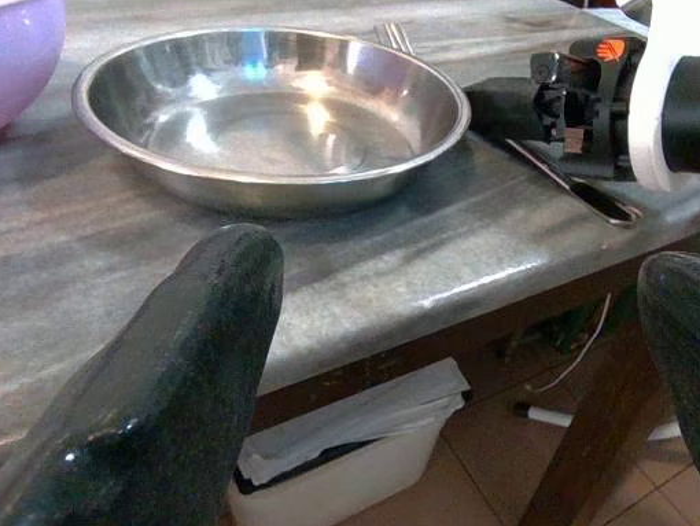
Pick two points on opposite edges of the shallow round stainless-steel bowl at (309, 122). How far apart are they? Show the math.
Real size ~ 14.7 cm
Endpoints: (84, 122), (467, 122)
Size in pixels = 467 - 84 = 383 px
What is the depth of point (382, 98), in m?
0.29
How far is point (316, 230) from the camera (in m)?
0.21
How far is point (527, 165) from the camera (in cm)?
27.5
